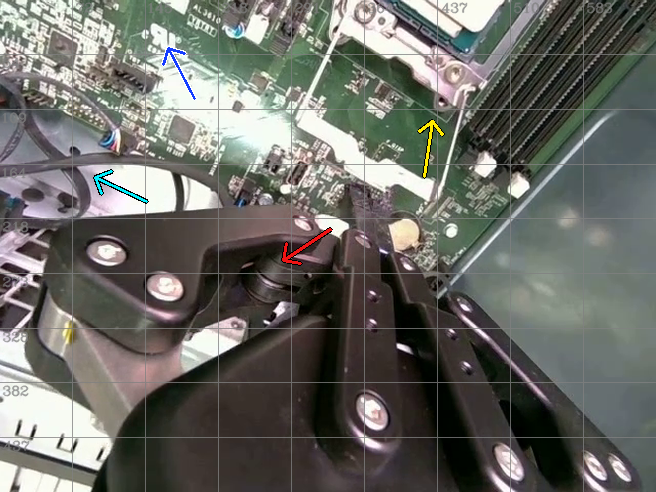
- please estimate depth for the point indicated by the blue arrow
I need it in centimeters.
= 17.7
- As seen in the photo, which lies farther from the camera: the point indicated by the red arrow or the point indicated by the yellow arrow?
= point indicated by the yellow arrow
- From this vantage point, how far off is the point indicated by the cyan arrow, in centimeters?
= 22.4
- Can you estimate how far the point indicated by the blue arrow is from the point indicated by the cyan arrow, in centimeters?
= 9.0
